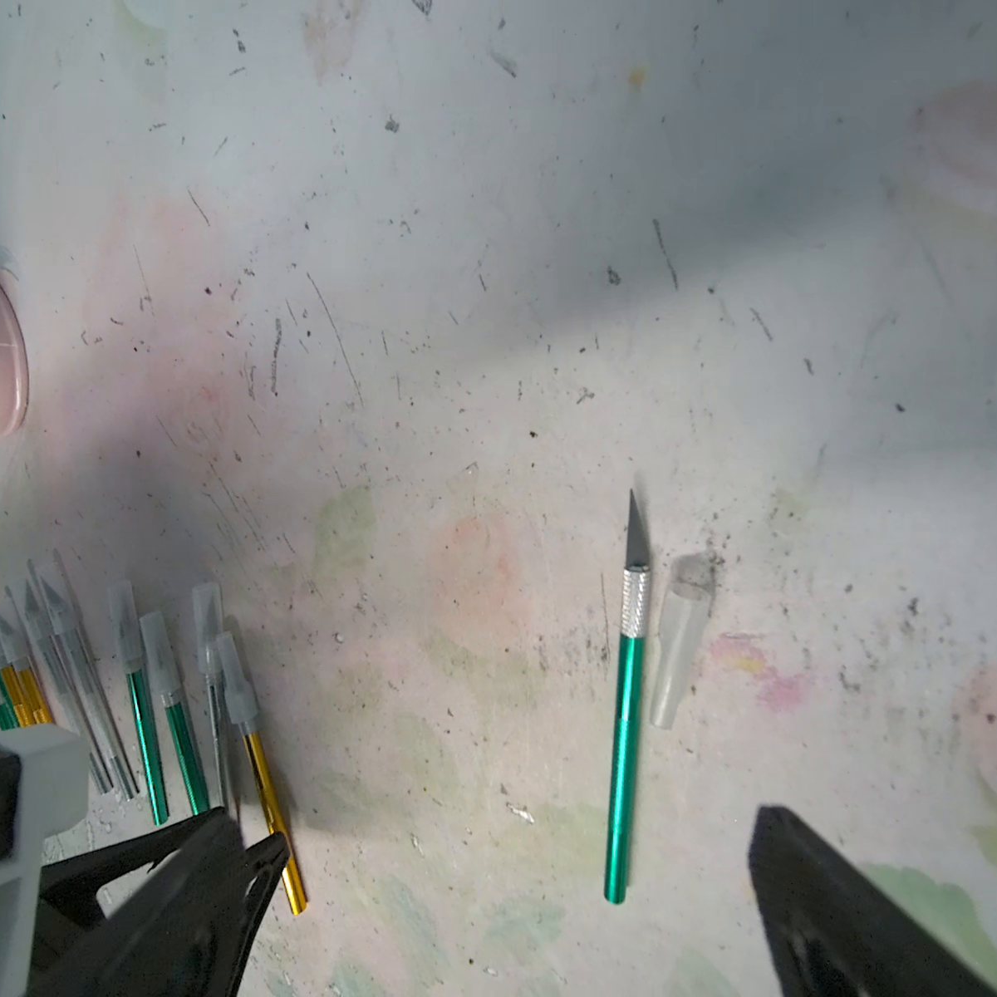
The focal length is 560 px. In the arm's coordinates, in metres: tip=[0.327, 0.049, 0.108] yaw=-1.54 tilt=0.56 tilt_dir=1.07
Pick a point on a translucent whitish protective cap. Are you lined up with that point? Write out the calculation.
Translucent whitish protective cap: pixel (685, 607)
Spot straight below the gripper: (633, 636)
Gap right in the image ~ 0.015 m
Gap up in the image ~ 0.012 m
Image right, in the arm's axes = (cos(yaw), sin(yaw)) = (cos(-1.54), sin(-1.54)) = (0.031, -1.000)
Image up, in the arm's axes = (-sin(yaw), cos(yaw)) = (1.000, 0.031)
Move = gap right * image right + gap up * image up = 0.015 * (0.031, -1.000) + 0.012 * (1.000, 0.031) = (0.012, -0.015) m
Target = tip + move = (0.327, 0.049) + (0.012, -0.015) = (0.339, 0.034) m
Distance to move = sqrt(0.012**2 + (-0.015)**2) = 0.019 m
Lined up (within 0.02 m)? 0.019 < 0.02, so yes
